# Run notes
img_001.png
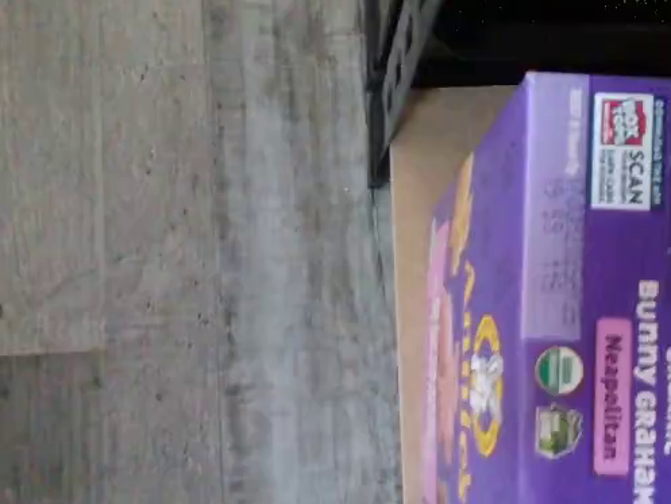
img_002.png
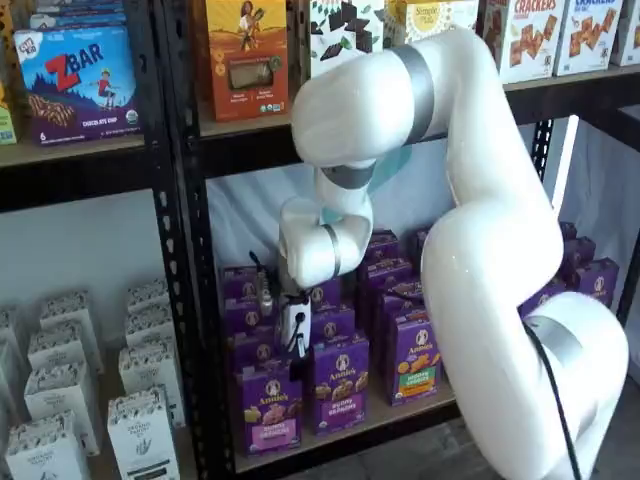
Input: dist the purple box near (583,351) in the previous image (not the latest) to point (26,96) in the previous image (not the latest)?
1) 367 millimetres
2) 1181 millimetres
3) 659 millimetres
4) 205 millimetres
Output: 1) 367 millimetres
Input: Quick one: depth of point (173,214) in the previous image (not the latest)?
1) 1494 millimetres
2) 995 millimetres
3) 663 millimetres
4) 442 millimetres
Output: 4) 442 millimetres
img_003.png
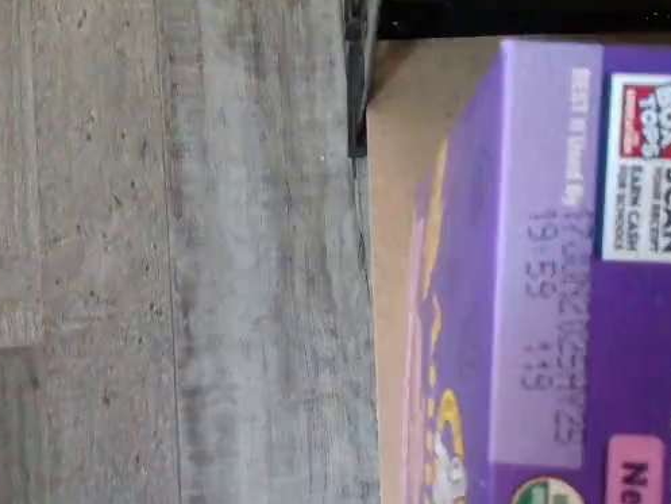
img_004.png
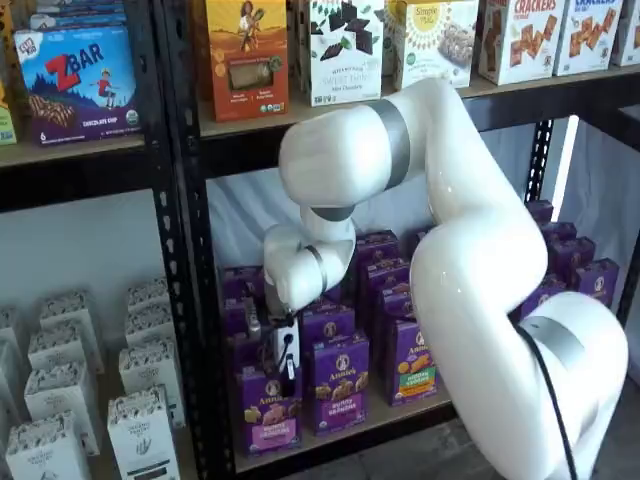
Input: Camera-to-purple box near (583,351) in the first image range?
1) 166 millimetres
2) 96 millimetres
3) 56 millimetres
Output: 1) 166 millimetres
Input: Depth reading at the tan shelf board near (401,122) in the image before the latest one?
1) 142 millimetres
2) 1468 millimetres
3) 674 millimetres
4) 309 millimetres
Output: 4) 309 millimetres
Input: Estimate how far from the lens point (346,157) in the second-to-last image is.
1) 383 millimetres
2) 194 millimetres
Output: 1) 383 millimetres
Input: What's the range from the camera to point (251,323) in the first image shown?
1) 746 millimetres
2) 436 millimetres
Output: 2) 436 millimetres
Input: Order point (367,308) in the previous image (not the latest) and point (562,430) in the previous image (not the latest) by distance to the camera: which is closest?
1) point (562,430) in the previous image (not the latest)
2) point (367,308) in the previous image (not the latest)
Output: 1) point (562,430) in the previous image (not the latest)
